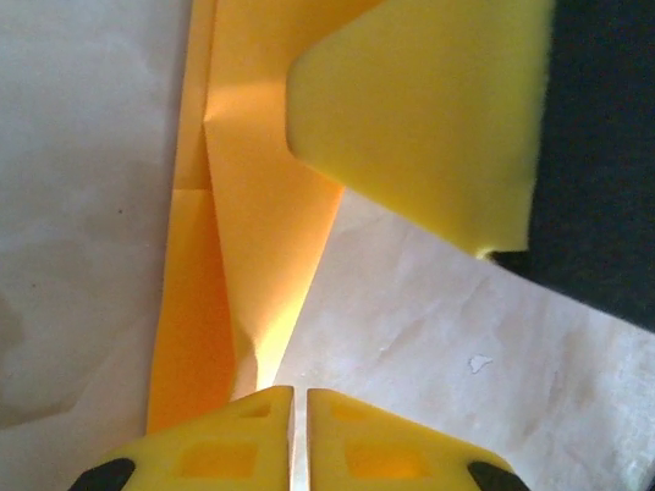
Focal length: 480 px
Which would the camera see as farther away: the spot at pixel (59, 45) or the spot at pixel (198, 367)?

The spot at pixel (198, 367)

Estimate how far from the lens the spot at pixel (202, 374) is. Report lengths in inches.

3.7 inches

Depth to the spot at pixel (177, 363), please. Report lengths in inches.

3.6 inches

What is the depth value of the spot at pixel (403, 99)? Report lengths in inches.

2.2 inches

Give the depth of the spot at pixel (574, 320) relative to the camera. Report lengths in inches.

9.1 inches

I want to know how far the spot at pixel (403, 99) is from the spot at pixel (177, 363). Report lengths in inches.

2.5 inches

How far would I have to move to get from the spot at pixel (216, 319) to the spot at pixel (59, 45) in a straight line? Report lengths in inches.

2.2 inches

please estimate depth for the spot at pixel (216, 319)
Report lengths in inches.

3.7 inches

